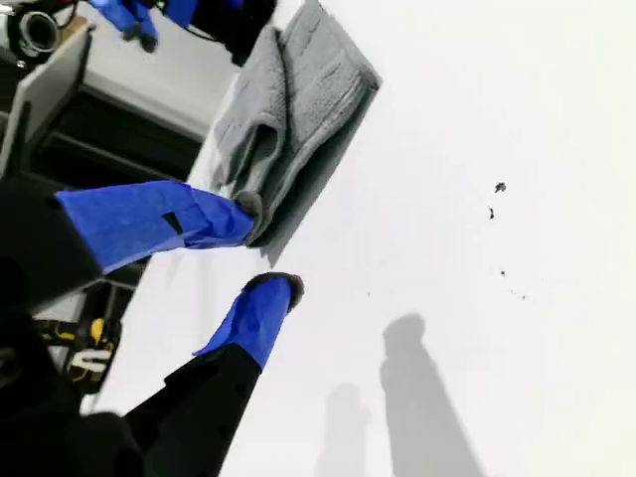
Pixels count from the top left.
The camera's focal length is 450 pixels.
Depth to pixel x=292, y=204, please. Use cm.
Answer: 28.9
Which one is more distant from the lens: pixel x=587, y=66 or pixel x=421, y=108?
Answer: pixel x=421, y=108
What's the distance from my viewpoint to pixel x=135, y=67 in cm?
Answer: 137.0
camera to pixel x=333, y=175 distance pls
Use cm.
Answer: 25.0
Could you work out the distance between pixel x=459, y=335 and pixel x=587, y=66 in cm?
Answer: 8.6
